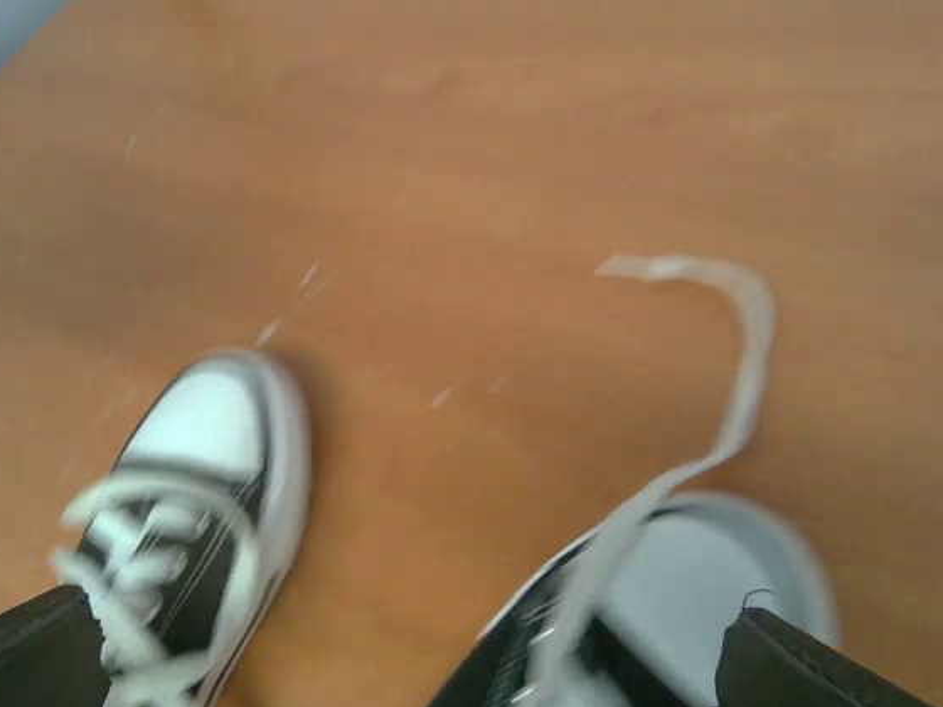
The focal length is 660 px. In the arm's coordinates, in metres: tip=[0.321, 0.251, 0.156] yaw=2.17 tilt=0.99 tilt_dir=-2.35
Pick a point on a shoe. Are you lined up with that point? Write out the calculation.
Shoe: at (194, 522)
Going straight down, the gripper lands at: (522, 703)
Offset right in the image ≈ -0.112 m
Offset up in the image ≈ 0.061 m
Image right, in the arm's axes = (cos(yaw), sin(yaw)) = (cos(2.17), sin(2.17)) = (-0.564, 0.826)
Image up, in the arm's axes = (-sin(yaw), cos(yaw)) = (-0.826, -0.564)
Move = offset right × image right + offset up × image up = -0.112 × (-0.564, 0.826) + 0.061 × (-0.826, -0.564) = (0.013, -0.127) m
Target = tip + move = (0.321, 0.251) + (0.013, -0.127) = (0.334, 0.124) m
Distance to move = √(0.013² + (-0.127)²) = 0.128 m
Lined up (within 0.02 m)? 0.128 ≥ 0.02, so no
